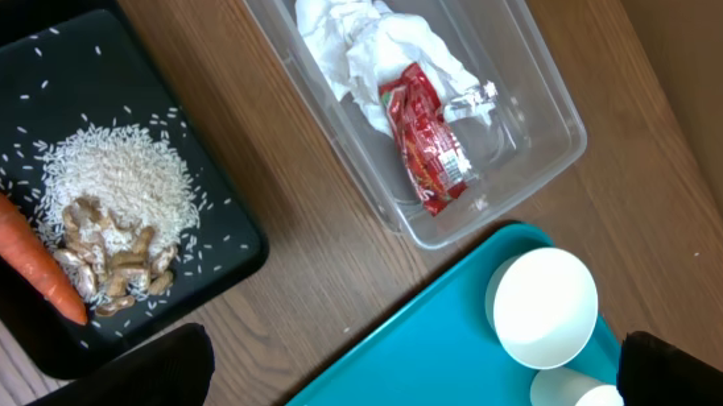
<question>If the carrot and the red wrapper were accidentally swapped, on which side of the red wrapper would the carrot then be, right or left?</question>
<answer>right</answer>
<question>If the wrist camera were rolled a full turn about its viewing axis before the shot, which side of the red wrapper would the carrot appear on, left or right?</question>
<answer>left</answer>
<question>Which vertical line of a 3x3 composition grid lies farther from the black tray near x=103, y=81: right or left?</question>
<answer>right</answer>
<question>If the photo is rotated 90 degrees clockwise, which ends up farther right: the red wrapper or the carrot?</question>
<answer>the red wrapper</answer>
